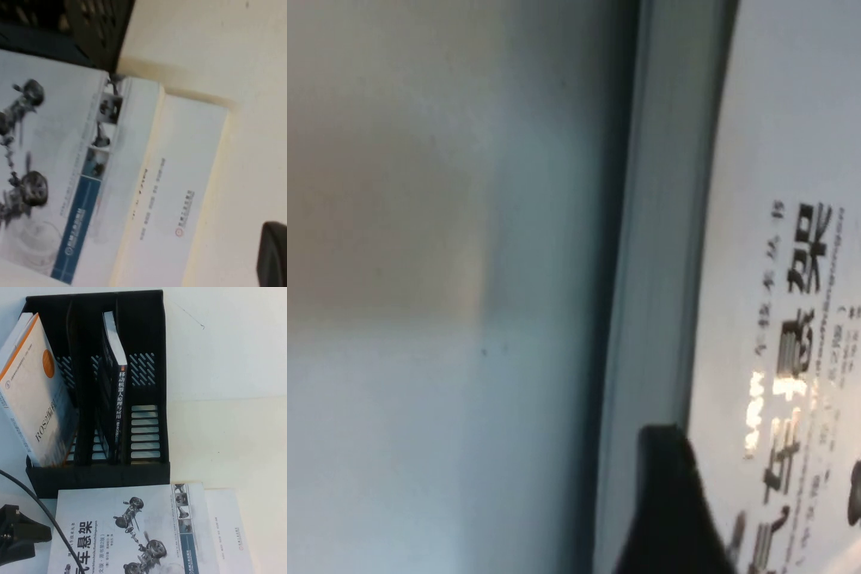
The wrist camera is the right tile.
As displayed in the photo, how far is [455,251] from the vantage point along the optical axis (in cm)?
14.0

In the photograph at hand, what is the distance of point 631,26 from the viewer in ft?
0.569

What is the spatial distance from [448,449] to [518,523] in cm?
3.1

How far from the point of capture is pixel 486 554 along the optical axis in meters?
0.157

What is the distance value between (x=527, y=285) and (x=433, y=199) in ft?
0.106

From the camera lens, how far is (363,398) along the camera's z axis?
0.127 metres

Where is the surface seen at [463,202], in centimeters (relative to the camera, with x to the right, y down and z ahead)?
(-2.2, -1.6, 14.0)

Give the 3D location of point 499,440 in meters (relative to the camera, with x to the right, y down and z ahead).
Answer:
(-0.016, 0.033, 0.156)

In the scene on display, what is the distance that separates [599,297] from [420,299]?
5.5cm

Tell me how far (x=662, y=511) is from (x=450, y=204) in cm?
7.6

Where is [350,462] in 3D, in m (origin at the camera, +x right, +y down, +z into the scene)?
(-0.040, 0.031, 0.127)

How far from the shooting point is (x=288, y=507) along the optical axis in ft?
0.390

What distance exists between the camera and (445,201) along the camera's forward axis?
137 millimetres

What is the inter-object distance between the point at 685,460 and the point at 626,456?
63 mm

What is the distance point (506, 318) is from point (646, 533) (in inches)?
3.15

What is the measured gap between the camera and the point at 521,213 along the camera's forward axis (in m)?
0.153

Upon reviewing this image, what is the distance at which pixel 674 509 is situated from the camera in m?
0.084

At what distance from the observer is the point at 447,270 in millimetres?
139
